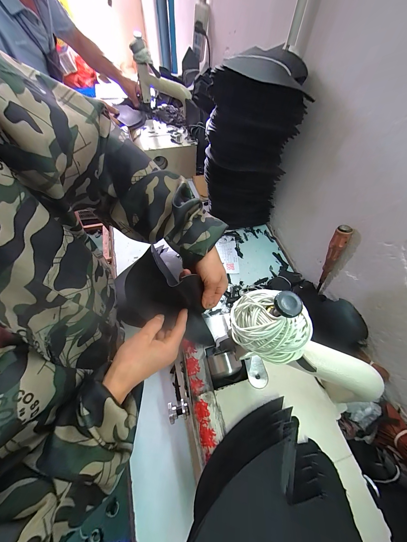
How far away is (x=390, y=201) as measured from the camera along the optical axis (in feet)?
1.134

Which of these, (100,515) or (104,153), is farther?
(100,515)

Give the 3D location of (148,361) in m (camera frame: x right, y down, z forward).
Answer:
(-0.071, 0.118, 0.257)

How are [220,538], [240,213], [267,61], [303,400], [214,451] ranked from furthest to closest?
[240,213] > [267,61] > [303,400] > [214,451] > [220,538]

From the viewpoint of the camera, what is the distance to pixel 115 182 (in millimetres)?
300

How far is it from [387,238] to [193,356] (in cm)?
40.5

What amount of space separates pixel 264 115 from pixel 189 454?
71.8cm

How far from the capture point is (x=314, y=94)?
38.4 cm

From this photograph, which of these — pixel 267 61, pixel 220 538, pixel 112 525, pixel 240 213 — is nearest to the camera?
pixel 220 538

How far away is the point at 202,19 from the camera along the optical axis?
0.747m

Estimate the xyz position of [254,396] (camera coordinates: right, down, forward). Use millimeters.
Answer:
(82, 204, 321)

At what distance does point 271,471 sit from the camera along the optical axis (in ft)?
0.788

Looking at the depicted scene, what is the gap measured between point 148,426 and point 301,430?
0.965 ft

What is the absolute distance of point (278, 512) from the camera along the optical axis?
0.744 feet

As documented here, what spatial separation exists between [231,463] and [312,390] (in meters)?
0.168

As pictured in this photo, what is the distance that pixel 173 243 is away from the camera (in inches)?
12.41

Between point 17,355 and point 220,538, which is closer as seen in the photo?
point 17,355

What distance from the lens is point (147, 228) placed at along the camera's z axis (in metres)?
0.328

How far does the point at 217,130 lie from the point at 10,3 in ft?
2.029

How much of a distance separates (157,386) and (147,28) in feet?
9.614

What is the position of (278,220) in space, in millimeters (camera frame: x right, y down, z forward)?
(251, -170, 663)

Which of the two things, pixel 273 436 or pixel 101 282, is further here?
pixel 101 282

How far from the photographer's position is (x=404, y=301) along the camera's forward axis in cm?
35.0
